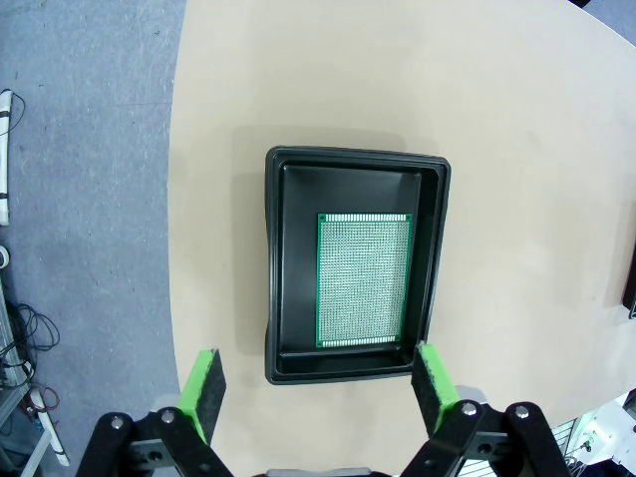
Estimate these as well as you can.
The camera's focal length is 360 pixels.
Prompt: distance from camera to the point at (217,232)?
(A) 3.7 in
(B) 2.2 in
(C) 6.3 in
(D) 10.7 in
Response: (D) 10.7 in

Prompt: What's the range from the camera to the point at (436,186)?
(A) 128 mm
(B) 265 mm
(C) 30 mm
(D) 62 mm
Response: (B) 265 mm

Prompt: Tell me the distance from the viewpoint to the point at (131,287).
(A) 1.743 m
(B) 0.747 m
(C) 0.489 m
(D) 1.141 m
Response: (D) 1.141 m

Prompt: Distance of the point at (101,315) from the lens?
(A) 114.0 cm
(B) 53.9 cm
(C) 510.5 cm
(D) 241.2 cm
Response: (A) 114.0 cm

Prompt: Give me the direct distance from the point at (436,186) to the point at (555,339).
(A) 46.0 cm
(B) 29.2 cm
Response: (B) 29.2 cm

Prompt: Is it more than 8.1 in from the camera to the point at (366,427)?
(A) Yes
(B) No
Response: (A) Yes

